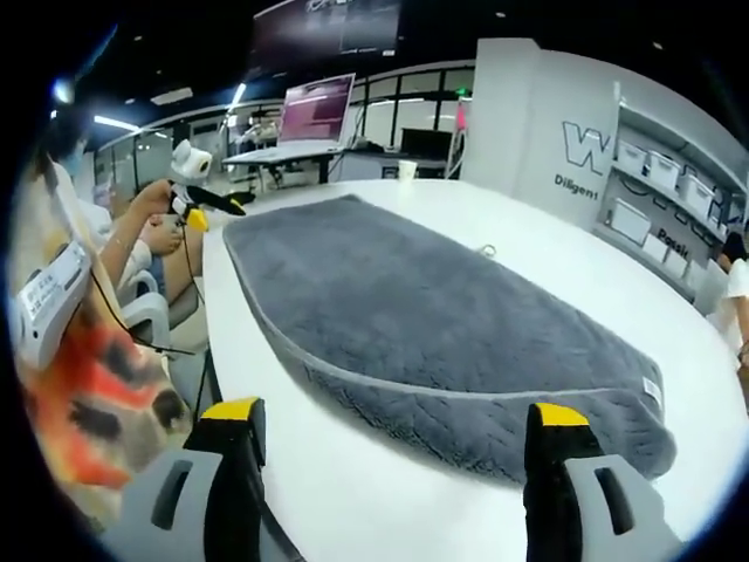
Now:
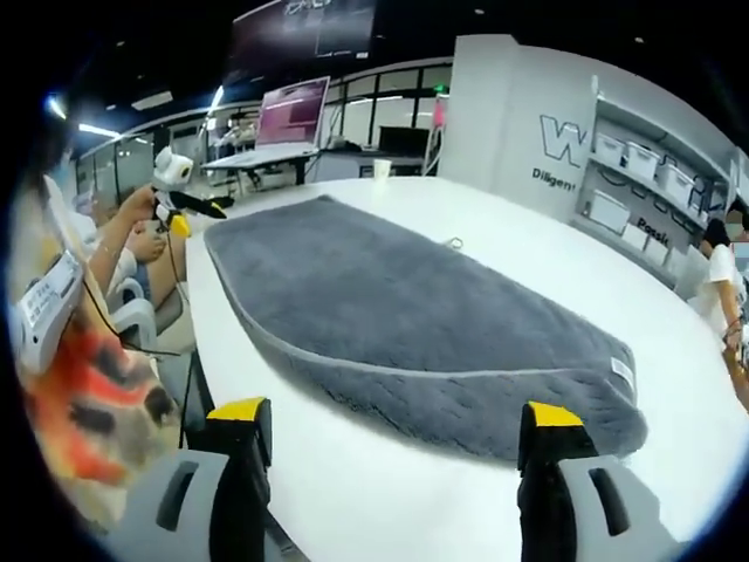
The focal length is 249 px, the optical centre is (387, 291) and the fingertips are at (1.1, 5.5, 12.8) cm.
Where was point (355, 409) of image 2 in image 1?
[393, 435]
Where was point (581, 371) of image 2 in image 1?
[617, 391]
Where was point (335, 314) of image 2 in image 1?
[368, 325]
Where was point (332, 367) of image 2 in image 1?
[368, 386]
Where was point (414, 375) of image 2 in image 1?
[457, 397]
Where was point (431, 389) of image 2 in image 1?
[477, 413]
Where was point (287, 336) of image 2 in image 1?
[314, 348]
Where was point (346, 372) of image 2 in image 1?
[384, 393]
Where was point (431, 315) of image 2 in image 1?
[469, 328]
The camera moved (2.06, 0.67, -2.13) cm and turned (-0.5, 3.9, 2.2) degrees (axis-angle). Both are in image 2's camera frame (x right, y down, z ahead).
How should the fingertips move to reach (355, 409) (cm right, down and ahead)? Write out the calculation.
In image 1: (393, 435)
Lens distortion: too large to triangulate
Depth ≈ 16.4 cm
Right of the camera ≈ -2.4 cm
Down from the camera ≈ 8.5 cm
From the fingertips = (right, down, depth) - fingertips = (-2.4, 8.5, 16.4) - (1.1, 5.5, 12.8) = (-3.5, 3.0, 3.6) cm
Between the fingers? no
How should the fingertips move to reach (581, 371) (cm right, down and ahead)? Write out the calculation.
In image 1: (617, 391)
Lens distortion: too large to triangulate
Depth ≈ 19.5 cm
Right of the camera ≈ 20.6 cm
Down from the camera ≈ 8.4 cm
From the fingertips = (right, down, depth) - fingertips = (20.6, 8.4, 19.5) - (1.1, 5.5, 12.8) = (19.5, 2.9, 6.7) cm
Between the fingers? no
